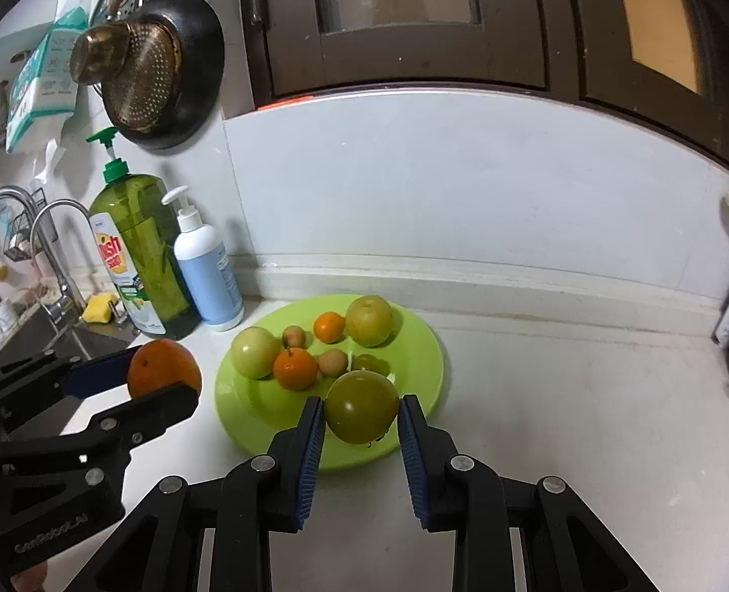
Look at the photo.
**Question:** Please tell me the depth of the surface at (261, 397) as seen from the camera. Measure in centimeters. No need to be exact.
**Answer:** 27 cm.

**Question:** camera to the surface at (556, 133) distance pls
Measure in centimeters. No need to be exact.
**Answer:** 23 cm.

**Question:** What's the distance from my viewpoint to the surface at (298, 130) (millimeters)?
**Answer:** 297 mm.

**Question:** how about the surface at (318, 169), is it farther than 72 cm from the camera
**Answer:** No.

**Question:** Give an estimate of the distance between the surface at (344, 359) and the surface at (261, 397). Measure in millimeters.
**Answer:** 87 mm.

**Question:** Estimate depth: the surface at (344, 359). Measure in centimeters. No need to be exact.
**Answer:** 28 cm.

